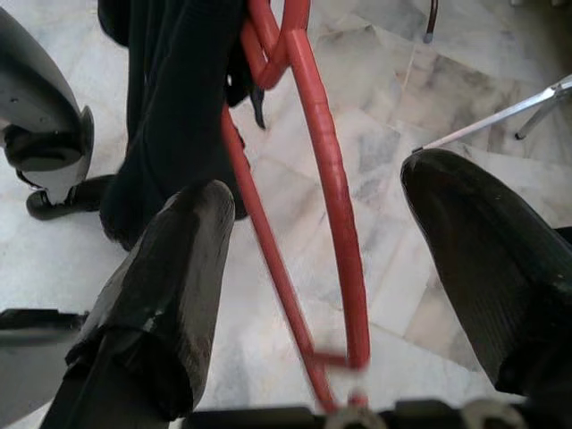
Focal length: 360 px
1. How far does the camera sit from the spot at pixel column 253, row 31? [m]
0.136 m
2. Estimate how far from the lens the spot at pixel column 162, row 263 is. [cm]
6.2 cm
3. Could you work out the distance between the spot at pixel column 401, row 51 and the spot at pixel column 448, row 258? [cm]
123.1 cm
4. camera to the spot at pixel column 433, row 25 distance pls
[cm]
114.2 cm
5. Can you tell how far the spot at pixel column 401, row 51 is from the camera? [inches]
44.8 in
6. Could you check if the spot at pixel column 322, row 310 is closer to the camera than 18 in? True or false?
False
